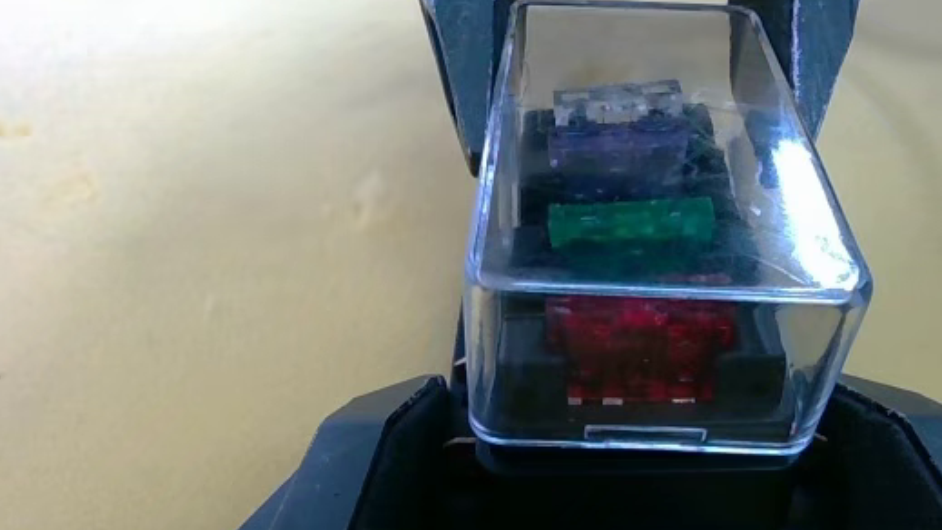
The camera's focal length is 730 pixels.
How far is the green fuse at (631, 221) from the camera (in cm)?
8.4
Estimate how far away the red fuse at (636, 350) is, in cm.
8.2
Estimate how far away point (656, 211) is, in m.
0.09
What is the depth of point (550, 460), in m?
0.09
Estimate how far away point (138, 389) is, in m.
0.12
